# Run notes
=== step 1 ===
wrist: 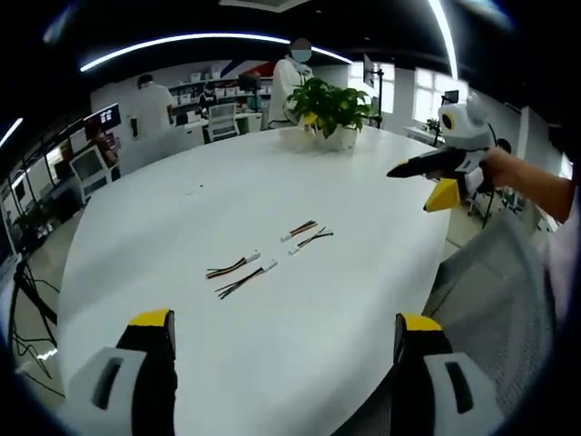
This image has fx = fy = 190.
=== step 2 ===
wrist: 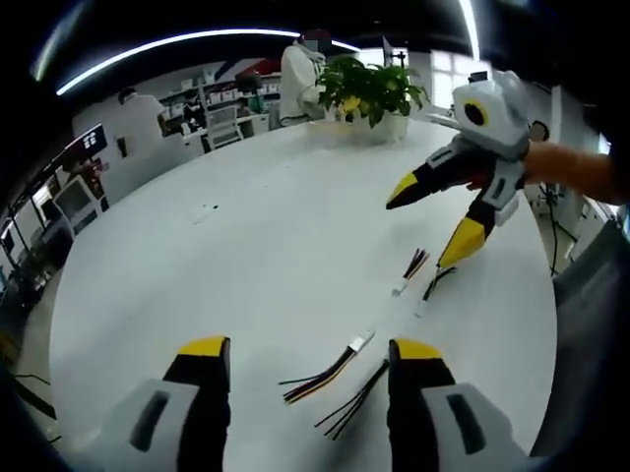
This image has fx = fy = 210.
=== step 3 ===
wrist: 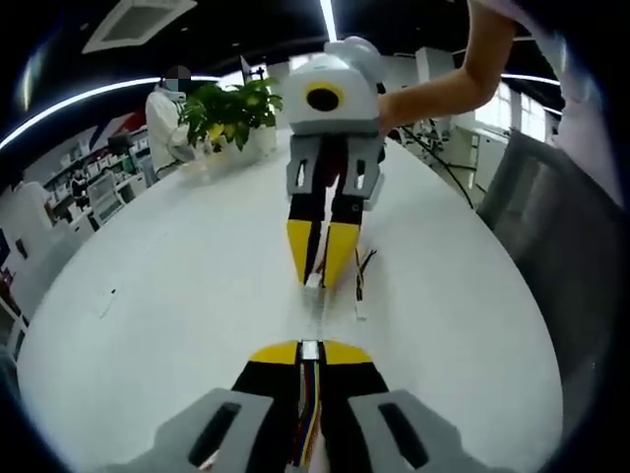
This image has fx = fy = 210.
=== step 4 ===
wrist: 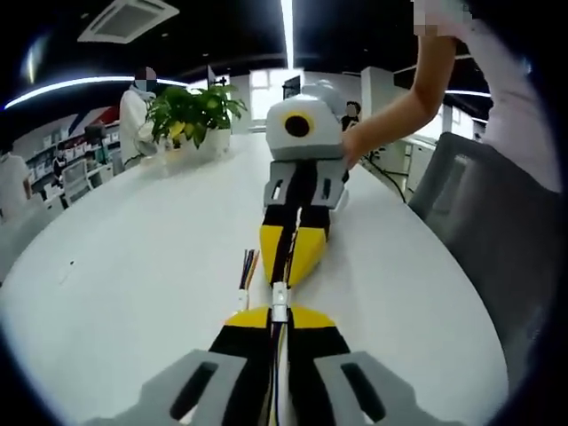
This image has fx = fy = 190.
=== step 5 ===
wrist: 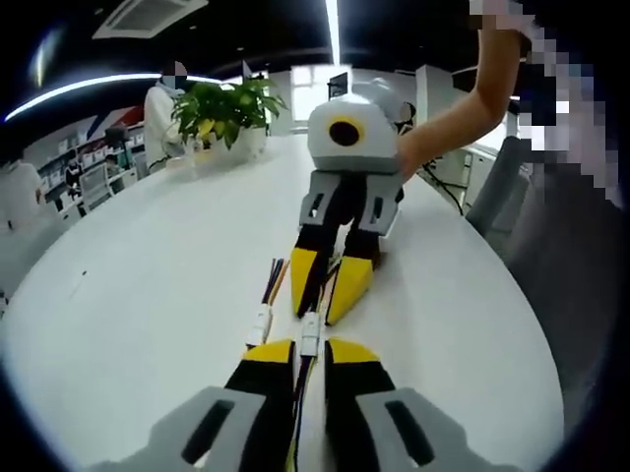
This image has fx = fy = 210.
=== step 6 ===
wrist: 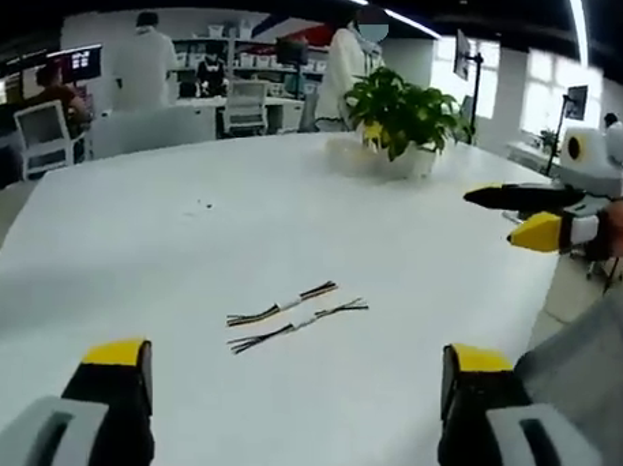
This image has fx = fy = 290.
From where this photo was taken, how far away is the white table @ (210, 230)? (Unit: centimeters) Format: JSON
{"value_cm": 49.7}

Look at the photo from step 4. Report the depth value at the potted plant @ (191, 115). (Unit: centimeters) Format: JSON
{"value_cm": 48.8}

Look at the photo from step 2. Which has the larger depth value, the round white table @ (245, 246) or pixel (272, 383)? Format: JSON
{"value": "round white table @ (245, 246)"}

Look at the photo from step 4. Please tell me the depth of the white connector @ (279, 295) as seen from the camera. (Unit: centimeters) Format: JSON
{"value_cm": 12.9}

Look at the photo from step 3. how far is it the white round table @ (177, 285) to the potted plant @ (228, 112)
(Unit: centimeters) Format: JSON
{"value_cm": 52.3}

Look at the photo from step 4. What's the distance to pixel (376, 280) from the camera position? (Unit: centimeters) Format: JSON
{"value_cm": 16.0}

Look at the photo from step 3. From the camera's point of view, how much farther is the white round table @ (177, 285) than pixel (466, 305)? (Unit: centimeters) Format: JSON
{"value_cm": 6.5}

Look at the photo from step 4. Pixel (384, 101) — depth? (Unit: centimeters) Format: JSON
{"value_cm": 360.3}

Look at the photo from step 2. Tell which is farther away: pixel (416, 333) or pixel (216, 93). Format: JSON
{"value": "pixel (216, 93)"}

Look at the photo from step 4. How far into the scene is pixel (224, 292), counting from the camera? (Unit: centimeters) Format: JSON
{"value_cm": 15.5}

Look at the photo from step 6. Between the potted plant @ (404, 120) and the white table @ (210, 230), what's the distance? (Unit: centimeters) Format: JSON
{"value_cm": 58.9}

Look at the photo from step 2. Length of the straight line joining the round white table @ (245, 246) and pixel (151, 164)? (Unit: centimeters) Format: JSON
{"value_cm": 79.7}

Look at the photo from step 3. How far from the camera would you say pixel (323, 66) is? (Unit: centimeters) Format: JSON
{"value_cm": 10.9}

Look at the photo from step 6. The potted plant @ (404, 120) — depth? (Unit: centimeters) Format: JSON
{"value_cm": 73.1}

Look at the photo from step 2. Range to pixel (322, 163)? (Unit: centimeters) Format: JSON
{"value_cm": 48.7}

